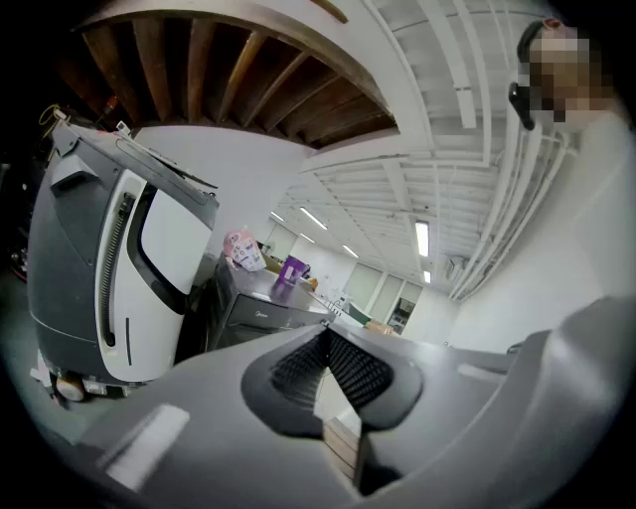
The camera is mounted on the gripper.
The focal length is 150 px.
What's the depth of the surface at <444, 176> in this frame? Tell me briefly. From the lens, the surface at <444, 176> is about 133.4 centimetres away.
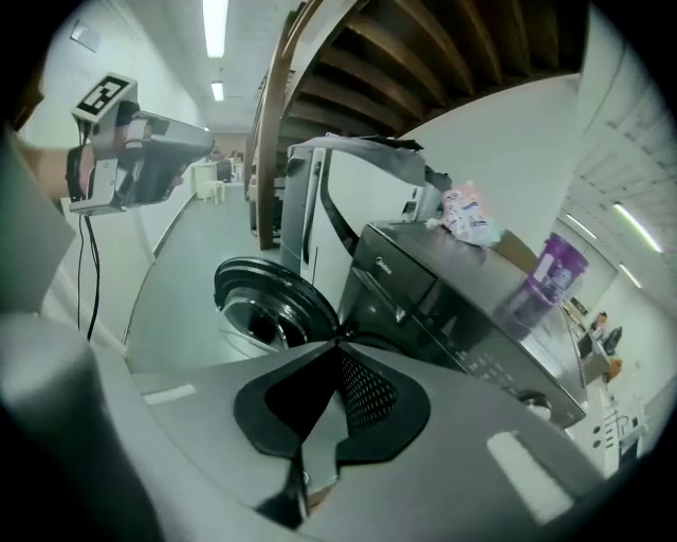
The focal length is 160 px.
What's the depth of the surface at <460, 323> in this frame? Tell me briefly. From the lens, the surface at <460, 323> is about 20.2 centimetres away.
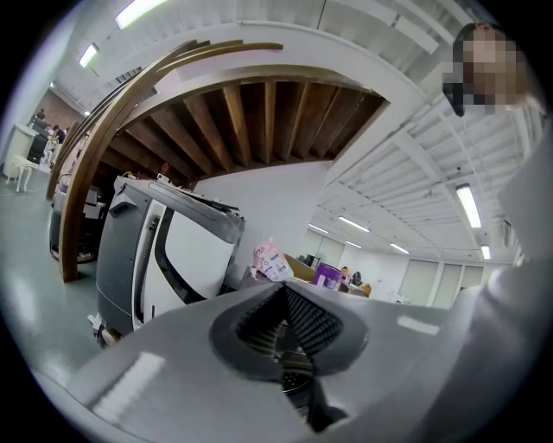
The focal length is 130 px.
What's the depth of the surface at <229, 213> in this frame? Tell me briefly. From the lens, the surface at <229, 213> is about 68.6 centimetres away.
